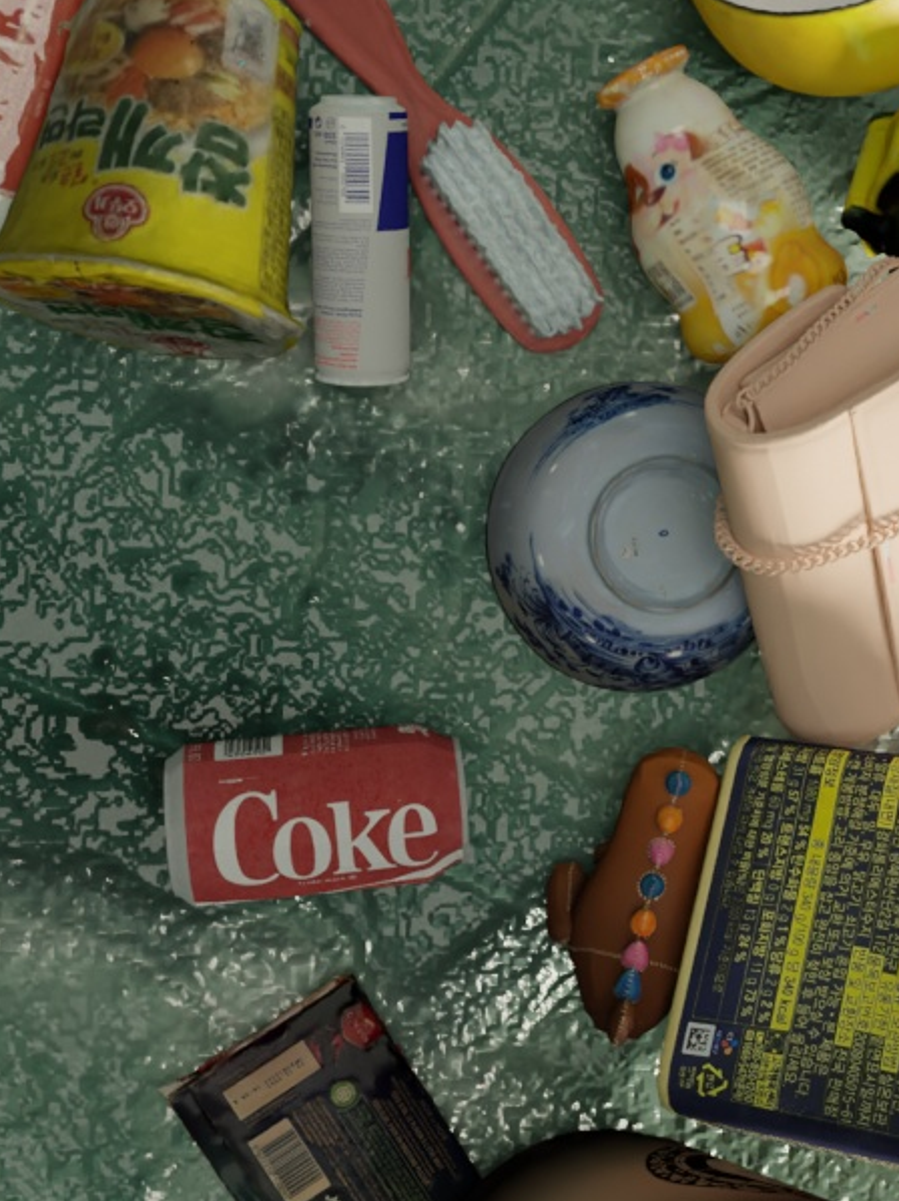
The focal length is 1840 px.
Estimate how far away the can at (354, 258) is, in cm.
61.9
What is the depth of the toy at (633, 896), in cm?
61.5
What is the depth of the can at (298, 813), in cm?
61.9
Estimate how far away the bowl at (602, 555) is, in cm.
64.2
